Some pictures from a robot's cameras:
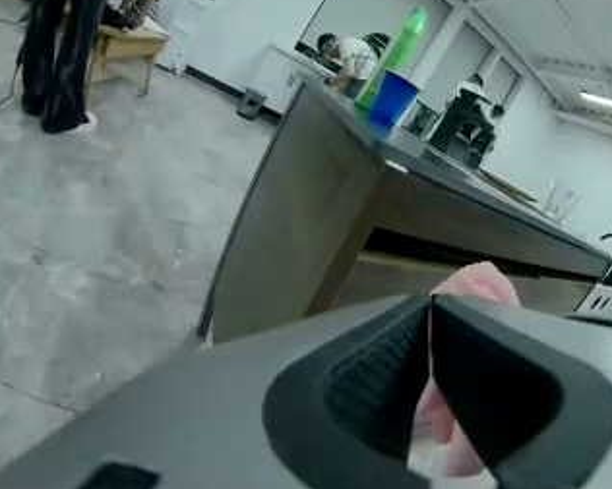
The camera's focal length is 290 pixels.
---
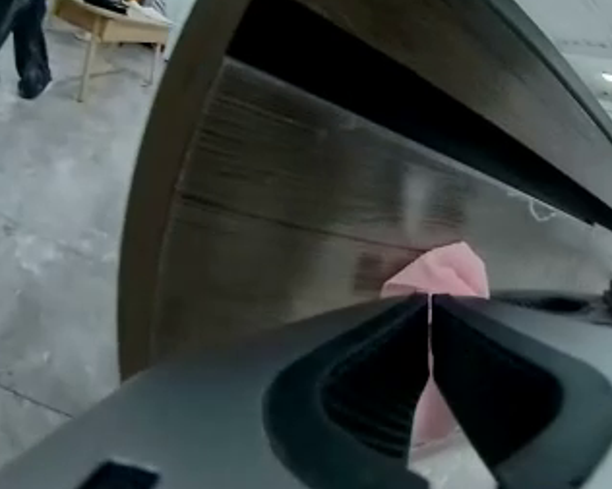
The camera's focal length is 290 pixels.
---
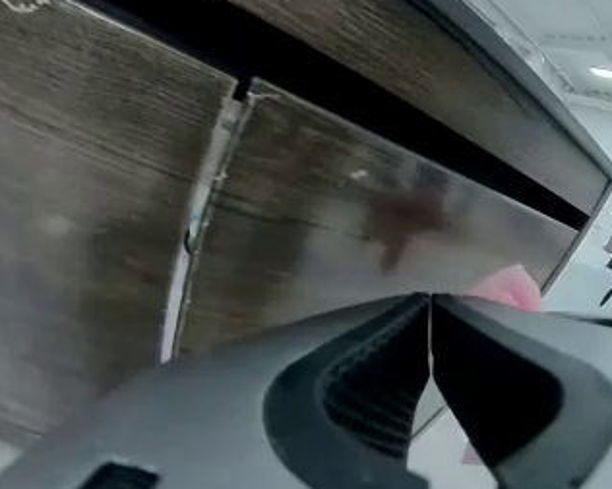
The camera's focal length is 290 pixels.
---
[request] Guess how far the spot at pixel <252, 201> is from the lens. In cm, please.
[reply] 17.0 cm
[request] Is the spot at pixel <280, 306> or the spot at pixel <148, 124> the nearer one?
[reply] The spot at pixel <148, 124>
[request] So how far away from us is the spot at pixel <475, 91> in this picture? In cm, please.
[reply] 13.6 cm
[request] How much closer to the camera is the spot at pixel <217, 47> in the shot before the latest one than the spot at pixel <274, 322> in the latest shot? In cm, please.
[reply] 13.4 cm
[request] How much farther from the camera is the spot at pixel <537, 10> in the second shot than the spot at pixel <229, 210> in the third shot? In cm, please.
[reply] 198.7 cm
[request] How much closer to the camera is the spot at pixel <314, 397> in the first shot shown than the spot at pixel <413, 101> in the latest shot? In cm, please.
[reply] 6.7 cm
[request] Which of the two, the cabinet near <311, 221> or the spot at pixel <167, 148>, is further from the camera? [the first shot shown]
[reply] The spot at pixel <167, 148>
